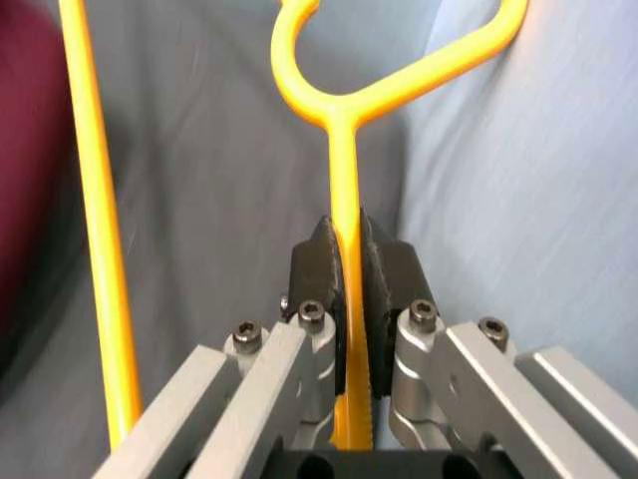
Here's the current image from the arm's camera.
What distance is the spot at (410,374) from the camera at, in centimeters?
It's about 8 centimeters away.
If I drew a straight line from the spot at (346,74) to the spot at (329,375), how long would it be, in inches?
roughly 12 inches
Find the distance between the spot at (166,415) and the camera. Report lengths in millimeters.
It's 61 millimeters away.
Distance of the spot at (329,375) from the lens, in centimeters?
About 8 centimeters.
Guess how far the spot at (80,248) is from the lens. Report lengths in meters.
The spot at (80,248) sits about 0.18 meters away.
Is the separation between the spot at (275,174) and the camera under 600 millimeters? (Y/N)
Y
